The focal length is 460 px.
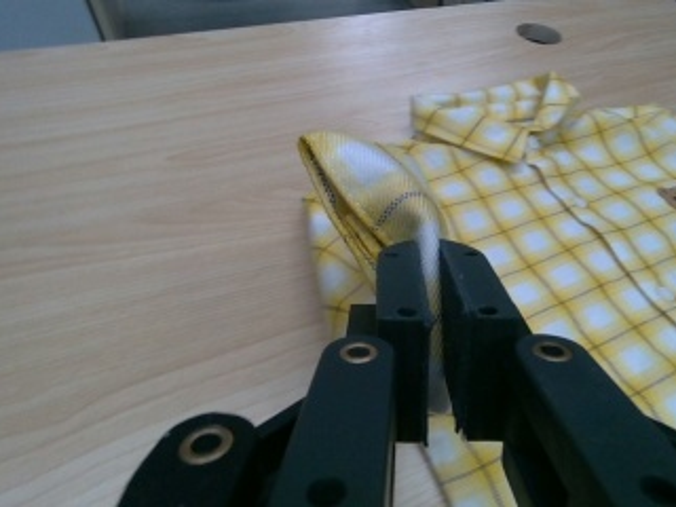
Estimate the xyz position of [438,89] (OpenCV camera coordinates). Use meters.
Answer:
(0.087, -0.142, 0.390)

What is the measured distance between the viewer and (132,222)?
0.28 metres

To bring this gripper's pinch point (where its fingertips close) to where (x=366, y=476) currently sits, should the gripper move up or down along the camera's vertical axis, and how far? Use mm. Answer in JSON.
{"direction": "down", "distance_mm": 17}

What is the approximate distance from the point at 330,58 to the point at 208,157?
0.549ft

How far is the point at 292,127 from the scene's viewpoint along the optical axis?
1.143 ft

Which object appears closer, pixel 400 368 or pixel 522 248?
pixel 400 368

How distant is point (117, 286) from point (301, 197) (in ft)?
0.38

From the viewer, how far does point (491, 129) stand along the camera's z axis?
32.1 centimetres

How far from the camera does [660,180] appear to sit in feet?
1.05

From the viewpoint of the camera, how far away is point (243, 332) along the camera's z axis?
0.775ft

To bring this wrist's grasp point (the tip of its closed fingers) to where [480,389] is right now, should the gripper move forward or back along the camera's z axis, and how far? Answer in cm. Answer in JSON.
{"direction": "back", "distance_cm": 3.3}

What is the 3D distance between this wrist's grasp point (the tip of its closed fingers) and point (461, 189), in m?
0.21

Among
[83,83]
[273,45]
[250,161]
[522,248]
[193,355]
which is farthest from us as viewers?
[273,45]

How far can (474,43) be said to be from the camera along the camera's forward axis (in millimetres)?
448

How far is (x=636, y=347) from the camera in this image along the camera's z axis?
23.2cm

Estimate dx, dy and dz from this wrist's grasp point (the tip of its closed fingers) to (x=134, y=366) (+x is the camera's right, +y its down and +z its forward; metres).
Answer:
(-0.115, 0.046, 0.112)

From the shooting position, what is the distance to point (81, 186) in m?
0.30

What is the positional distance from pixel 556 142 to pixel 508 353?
311 mm

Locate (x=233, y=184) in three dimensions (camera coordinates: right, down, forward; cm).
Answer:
(-6.7, -4.5, 30.6)

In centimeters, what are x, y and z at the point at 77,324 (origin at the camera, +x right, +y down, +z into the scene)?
(-12.9, 3.5, 23.8)

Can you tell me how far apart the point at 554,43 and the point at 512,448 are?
498 millimetres

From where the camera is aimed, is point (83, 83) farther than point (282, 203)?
Yes

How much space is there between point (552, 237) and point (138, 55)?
369 mm

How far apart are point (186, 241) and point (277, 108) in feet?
0.47

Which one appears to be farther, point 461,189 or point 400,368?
point 461,189

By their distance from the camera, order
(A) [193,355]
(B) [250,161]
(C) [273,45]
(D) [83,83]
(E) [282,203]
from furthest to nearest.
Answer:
1. (C) [273,45]
2. (D) [83,83]
3. (B) [250,161]
4. (E) [282,203]
5. (A) [193,355]

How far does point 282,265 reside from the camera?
0.866 feet
